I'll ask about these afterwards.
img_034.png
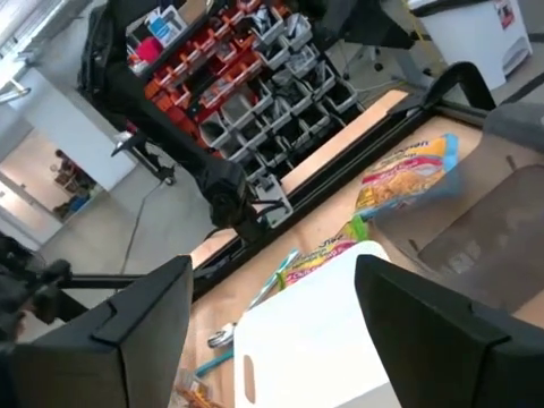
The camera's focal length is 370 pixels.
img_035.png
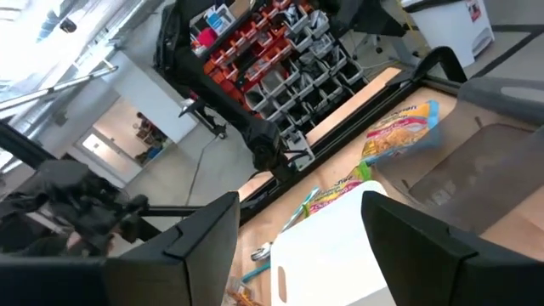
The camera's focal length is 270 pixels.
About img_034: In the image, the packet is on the right.
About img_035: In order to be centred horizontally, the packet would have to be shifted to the left.
